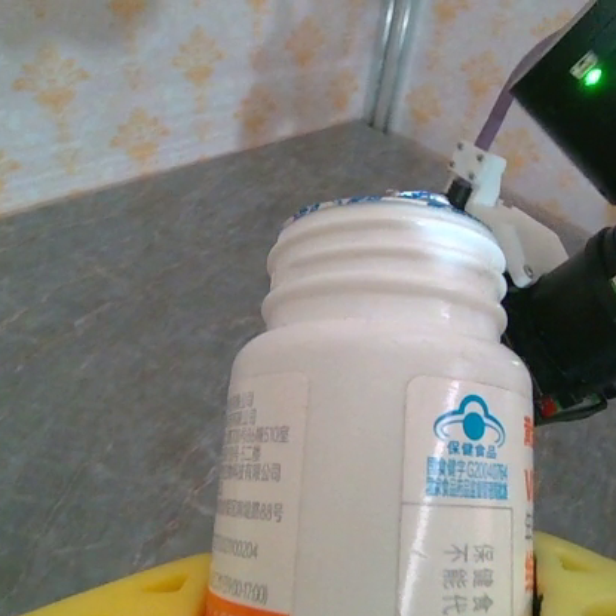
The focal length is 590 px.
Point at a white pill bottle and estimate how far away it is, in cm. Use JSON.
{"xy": [377, 446], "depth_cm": 6.4}
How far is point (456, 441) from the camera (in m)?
0.07
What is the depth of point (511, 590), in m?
0.07
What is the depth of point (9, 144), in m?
0.47
